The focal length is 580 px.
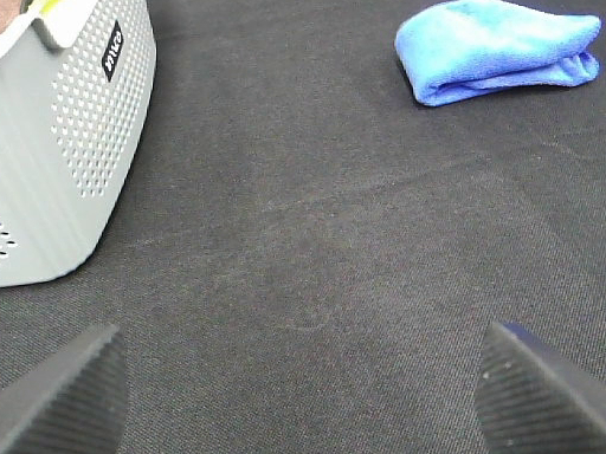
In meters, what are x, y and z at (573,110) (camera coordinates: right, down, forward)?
(0.249, -0.108, 0.541)

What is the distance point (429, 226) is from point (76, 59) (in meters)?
0.287

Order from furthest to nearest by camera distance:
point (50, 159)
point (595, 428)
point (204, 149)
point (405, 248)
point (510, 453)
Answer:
point (204, 149) → point (405, 248) → point (50, 159) → point (510, 453) → point (595, 428)

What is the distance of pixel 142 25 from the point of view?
55.1 centimetres

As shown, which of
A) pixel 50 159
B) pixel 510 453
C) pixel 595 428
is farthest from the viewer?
pixel 50 159

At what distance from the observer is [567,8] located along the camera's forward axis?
25.51 inches

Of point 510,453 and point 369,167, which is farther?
point 369,167

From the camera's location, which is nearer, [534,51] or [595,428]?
[595,428]

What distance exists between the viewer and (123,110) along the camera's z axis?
486mm

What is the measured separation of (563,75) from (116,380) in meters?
0.531

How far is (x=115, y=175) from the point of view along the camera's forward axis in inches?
18.70

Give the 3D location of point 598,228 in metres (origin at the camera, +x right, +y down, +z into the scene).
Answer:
(0.227, 0.001, 0.454)

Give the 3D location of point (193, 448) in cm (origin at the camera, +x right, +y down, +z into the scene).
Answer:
(-6.6, 13.4, 36.0)

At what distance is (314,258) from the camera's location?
0.447 meters

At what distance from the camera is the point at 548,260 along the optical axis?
0.436 m

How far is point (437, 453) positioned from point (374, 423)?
0.131 ft

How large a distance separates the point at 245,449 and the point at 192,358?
72 mm

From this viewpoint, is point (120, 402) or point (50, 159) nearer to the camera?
point (120, 402)

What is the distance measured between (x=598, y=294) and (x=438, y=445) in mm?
163

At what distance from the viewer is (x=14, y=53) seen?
1.087 feet

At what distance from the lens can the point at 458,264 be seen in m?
0.437

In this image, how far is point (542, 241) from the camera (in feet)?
1.469

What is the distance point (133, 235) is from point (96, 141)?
0.080 meters
